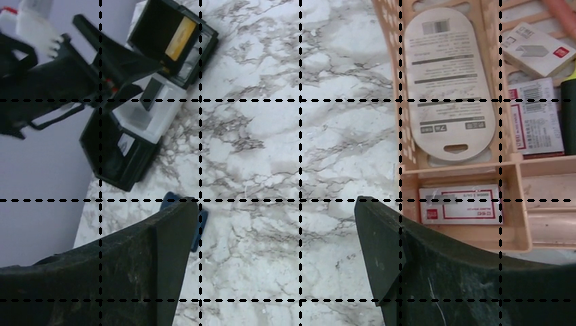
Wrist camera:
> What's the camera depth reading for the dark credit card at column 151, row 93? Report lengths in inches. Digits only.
25.7
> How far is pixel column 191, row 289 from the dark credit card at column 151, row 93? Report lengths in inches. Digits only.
16.8
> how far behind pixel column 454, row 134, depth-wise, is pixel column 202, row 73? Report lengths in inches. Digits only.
10.8
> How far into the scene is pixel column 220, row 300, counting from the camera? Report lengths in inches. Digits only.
17.8
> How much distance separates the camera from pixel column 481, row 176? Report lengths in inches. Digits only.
10.6
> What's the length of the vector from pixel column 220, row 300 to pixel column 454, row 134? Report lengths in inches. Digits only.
15.6
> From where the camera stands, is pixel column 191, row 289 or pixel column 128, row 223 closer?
pixel column 191, row 289
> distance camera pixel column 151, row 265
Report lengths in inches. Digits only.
3.8
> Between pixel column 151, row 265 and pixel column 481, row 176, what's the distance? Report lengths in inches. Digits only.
11.1
